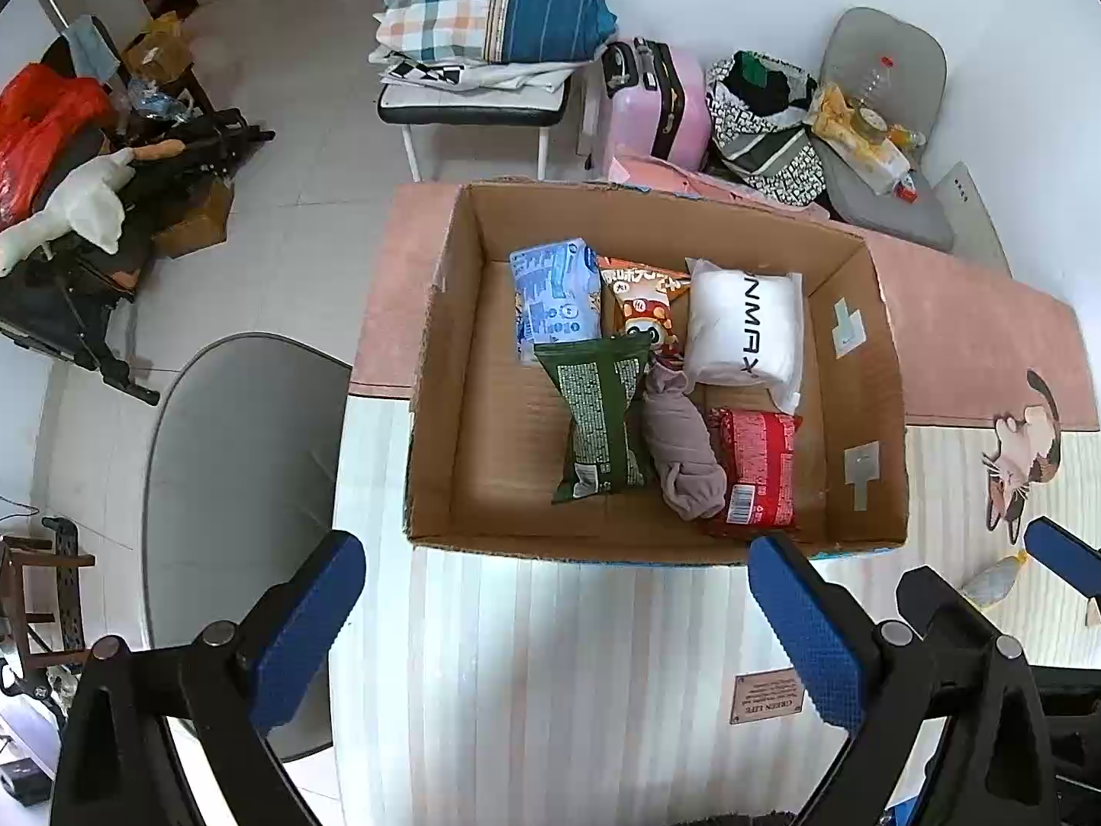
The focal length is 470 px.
If the white pouch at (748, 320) were shoved straight toward the blue packet at (557, 278), which way would it slide in the camera's view, right or left?
[A] right
[B] left
B
Would recording the width of the blue packet at (557, 278) in place of the width of the box at (205, 213) overestimate or underestimate the true width of the box at (205, 213)?
[A] underestimate
[B] overestimate
A
If a slot were just wide enough for the box at (205, 213) to pass through, could the blue packet at (557, 278) pass through it too?
[A] yes
[B] no
A
To put a marker next to the white pouch on the side nearest the blue packet at (557, 278), should it go on the right or left of the white pouch in the photo?
[A] left
[B] right
A
